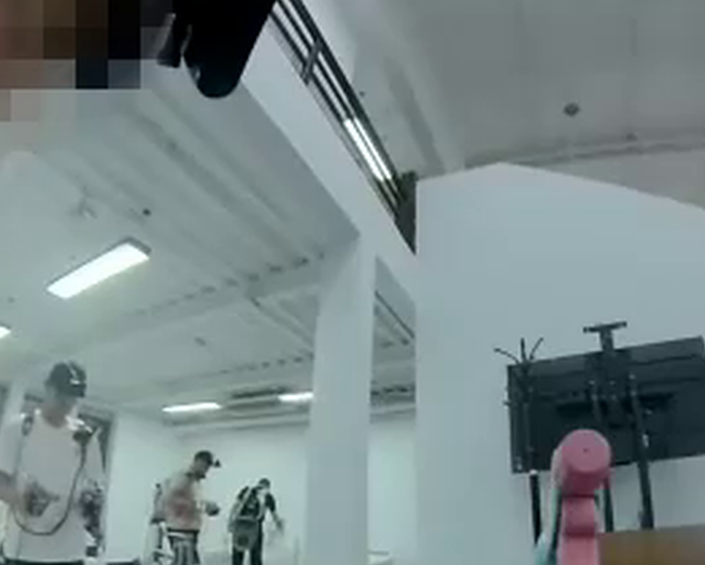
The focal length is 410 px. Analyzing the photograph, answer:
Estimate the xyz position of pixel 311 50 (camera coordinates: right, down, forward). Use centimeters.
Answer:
(-28.2, -140.2, 249.2)

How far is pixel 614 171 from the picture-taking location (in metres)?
4.442

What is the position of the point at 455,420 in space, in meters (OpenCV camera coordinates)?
(0.595, 0.808, 2.270)

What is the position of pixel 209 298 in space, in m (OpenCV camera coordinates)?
(-1.145, 0.102, 3.358)

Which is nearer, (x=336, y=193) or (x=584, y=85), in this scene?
(x=336, y=193)

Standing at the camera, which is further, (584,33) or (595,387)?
(584,33)

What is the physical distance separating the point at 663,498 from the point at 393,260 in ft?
6.919

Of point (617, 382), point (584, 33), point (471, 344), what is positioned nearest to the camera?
point (617, 382)

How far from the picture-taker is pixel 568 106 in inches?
157.80

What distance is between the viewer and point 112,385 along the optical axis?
4.773 meters

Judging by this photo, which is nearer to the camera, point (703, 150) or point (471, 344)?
point (471, 344)

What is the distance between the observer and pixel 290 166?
2013 millimetres

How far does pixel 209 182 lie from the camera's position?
241.4cm

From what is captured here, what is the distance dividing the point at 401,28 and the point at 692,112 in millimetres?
3164

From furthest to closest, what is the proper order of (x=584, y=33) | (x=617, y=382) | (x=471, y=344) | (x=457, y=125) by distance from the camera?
(x=457, y=125), (x=584, y=33), (x=471, y=344), (x=617, y=382)

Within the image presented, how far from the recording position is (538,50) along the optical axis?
3611 mm

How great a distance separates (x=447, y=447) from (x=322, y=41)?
263.1 cm

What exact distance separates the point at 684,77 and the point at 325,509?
4.979m

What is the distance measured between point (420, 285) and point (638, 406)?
64.81 inches

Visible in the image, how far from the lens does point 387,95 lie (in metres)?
4.050

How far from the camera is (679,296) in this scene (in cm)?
196.2

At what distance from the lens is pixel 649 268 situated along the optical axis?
2131 millimetres

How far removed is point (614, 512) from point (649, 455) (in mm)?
378
